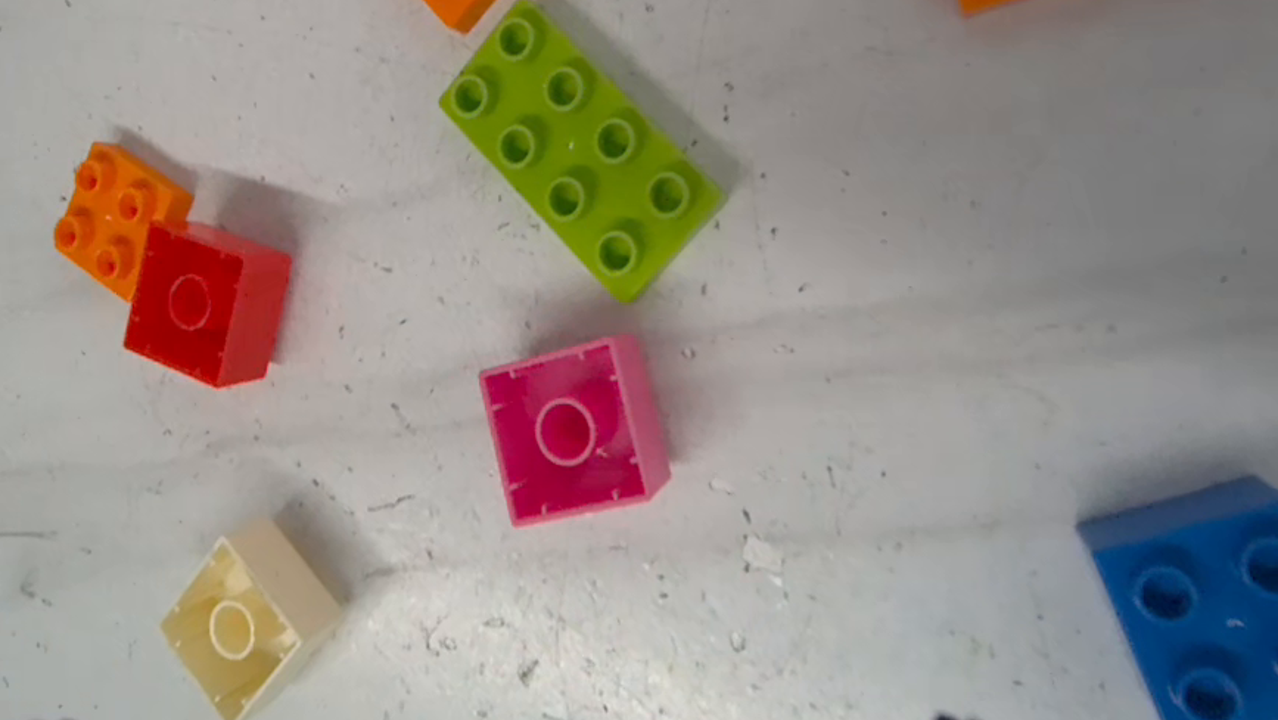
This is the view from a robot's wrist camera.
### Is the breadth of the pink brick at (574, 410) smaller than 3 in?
yes

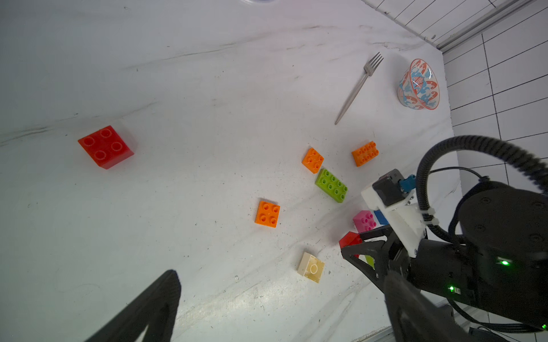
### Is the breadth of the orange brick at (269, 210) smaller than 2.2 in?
yes

